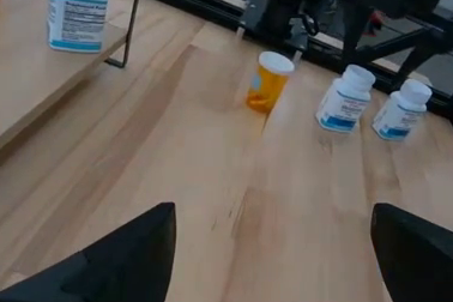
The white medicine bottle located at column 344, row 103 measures 53 mm across.
